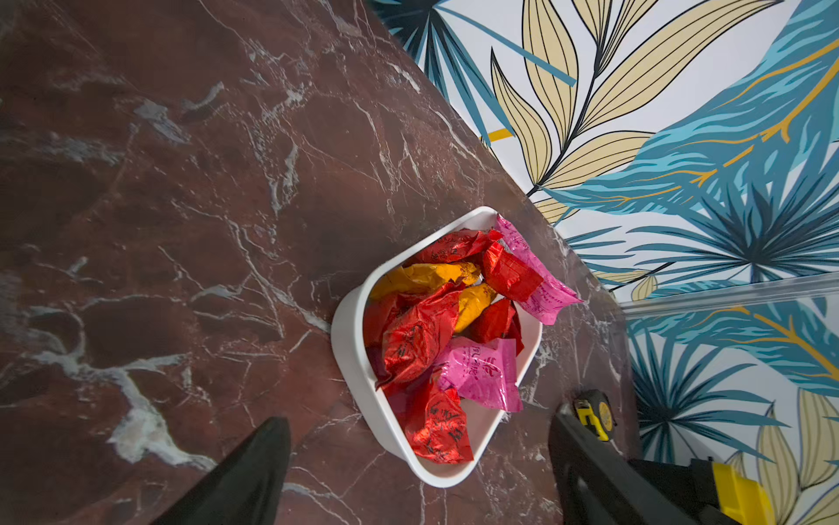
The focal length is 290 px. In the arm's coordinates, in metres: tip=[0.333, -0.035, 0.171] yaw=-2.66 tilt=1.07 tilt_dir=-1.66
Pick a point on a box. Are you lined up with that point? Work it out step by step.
Box: at (349, 336)
Spot straight below the gripper: (260, 403)
Gap right in the image ~ 0.031 m
Gap up in the image ~ 0.039 m
Image right, in the arm's axes = (cos(yaw), sin(yaw)) = (cos(-2.66), sin(-2.66)) = (-0.886, -0.463)
Image up, in the arm's axes = (-sin(yaw), cos(yaw)) = (0.463, -0.886)
Move = gap right * image right + gap up * image up = 0.031 * (-0.886, -0.463) + 0.039 * (0.463, -0.886) = (-0.009, -0.049) m
Goal = tip + move = (0.333, -0.035) + (-0.009, -0.049) = (0.324, -0.084) m
Distance to move = sqrt((-0.009)**2 + (-0.049)**2) = 0.050 m
Lined up (within 0.02 m)? 0.050 >= 0.02, so no
